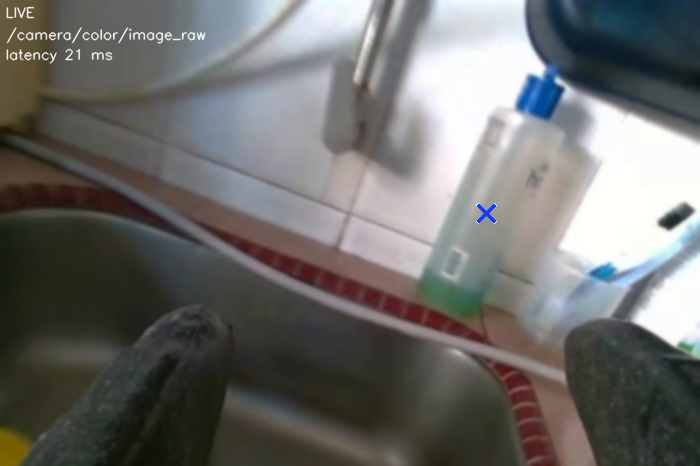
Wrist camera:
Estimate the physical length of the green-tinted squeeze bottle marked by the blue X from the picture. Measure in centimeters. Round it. 21
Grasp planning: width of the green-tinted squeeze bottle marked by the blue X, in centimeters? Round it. 5
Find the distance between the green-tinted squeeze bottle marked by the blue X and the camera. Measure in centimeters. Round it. 43
